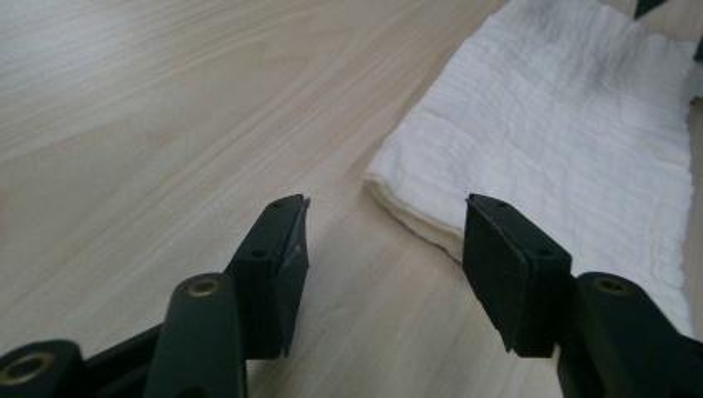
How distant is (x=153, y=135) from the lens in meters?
0.14

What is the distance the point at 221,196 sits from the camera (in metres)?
0.13

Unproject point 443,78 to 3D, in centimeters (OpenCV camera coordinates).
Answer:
(4.6, -5.9, 17.8)

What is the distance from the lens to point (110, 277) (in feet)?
0.36

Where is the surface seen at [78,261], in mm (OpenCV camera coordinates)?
(-84, 20, 110)

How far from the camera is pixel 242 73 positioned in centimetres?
16.7

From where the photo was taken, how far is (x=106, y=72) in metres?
0.15

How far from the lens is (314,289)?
0.12m

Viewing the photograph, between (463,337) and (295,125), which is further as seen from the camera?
(295,125)

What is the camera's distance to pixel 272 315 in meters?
0.07

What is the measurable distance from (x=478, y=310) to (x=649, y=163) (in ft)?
0.51

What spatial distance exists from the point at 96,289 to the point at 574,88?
0.850ft

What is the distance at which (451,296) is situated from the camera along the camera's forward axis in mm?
133

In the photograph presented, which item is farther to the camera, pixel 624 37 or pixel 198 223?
pixel 624 37

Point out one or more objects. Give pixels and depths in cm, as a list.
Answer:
- towel (564, 141): 19.1 cm

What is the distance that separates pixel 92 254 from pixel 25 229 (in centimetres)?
2.2

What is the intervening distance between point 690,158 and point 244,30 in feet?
0.88

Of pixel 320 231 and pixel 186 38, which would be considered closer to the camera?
pixel 320 231
